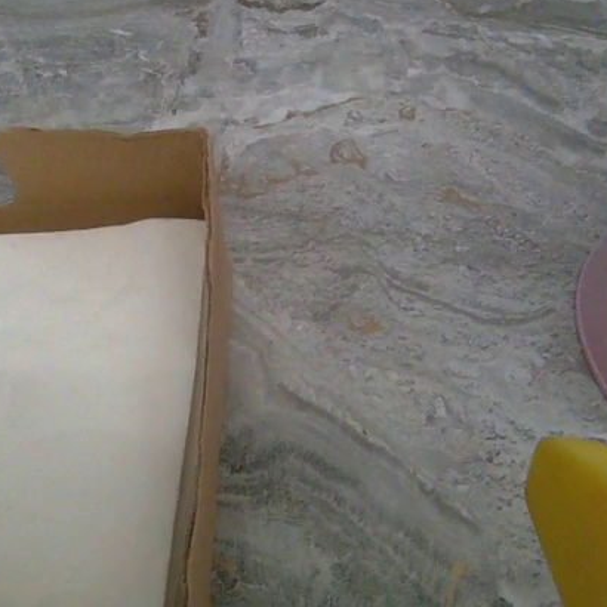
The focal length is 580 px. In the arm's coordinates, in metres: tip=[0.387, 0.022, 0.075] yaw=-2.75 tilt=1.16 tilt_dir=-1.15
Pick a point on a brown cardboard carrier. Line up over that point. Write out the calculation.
Brown cardboard carrier: pixel (77, 178)
Spot straight below the gripper: (253, 558)
Gap right in the image: about -0.046 m
Gap up in the image: about 0.088 m
Image right, in the arm's axes = (cos(yaw), sin(yaw)) = (cos(-2.75), sin(-2.75)) = (-0.924, -0.382)
Image up, in the arm's axes = (-sin(yaw), cos(yaw)) = (0.382, -0.924)
Move = gap right * image right + gap up * image up = -0.046 * (-0.924, -0.382) + 0.088 * (0.382, -0.924) = (0.076, -0.064) m
Goal = tip + move = (0.387, 0.022) + (0.076, -0.064) = (0.463, -0.042) m
Length of the move = sqrt(0.076^2 + (-0.064)^2) = 0.099 m
Lined up already (within 0.02 m)? 0.099 >= 0.02, so no
